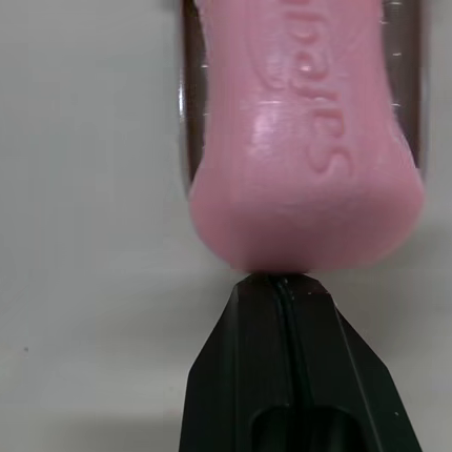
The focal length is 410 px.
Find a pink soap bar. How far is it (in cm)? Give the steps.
Position in the image: (298, 126)
Endpoints: (204, 136), (404, 136)
Size in the image = 404 - 204 = 200 px
True size: about 3.7 cm
Distance from the camera = focal length * true size / size in the image = 410 * 3.7 / 200 = 7.6 cm
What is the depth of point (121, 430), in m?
0.107
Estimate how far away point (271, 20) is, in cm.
7.0
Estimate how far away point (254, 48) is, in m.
0.071
